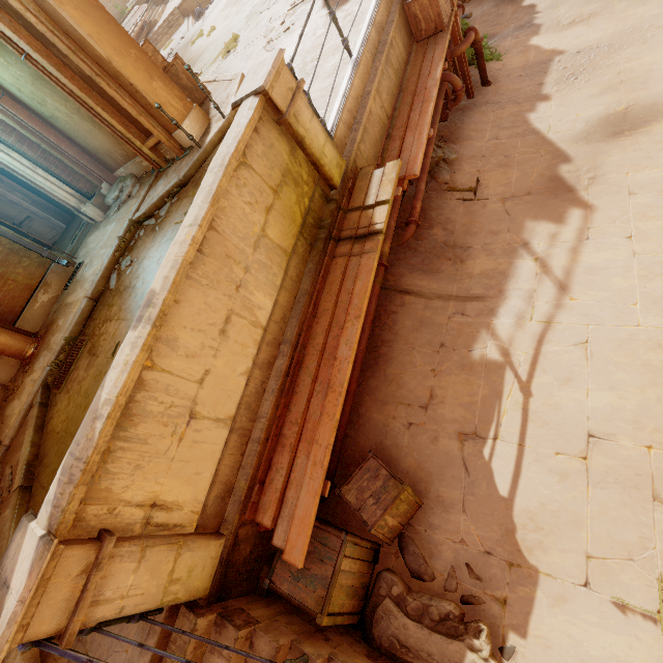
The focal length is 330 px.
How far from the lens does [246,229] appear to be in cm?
339

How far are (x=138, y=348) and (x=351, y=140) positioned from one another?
13.4ft

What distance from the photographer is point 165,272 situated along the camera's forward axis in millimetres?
2795

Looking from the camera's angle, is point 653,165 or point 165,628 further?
point 653,165

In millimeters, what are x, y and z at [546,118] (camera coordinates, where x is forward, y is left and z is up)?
(6379, -4136, 4096)

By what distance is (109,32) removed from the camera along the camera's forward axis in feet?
19.1

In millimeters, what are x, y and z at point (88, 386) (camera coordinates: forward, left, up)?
(5445, 3990, -910)

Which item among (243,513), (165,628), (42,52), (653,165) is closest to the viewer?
(165,628)

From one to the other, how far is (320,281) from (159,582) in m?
3.29

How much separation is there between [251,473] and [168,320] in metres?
1.71

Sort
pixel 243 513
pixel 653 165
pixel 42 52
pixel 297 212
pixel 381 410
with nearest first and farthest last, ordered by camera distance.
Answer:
pixel 243 513
pixel 297 212
pixel 381 410
pixel 653 165
pixel 42 52

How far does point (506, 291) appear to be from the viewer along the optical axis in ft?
15.7

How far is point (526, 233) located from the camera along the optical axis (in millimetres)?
5215

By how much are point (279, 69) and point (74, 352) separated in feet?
20.2

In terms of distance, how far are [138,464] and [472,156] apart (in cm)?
727

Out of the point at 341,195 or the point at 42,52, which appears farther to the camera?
the point at 42,52

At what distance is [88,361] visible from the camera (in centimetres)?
589

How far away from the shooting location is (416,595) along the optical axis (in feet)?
10.5

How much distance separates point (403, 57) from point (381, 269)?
417 cm

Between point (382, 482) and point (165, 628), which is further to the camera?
point (382, 482)

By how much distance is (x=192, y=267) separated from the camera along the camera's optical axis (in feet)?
9.59

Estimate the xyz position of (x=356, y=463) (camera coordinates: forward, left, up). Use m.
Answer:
(4.29, -0.33, -1.71)

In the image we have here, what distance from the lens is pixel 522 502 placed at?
3.32 meters
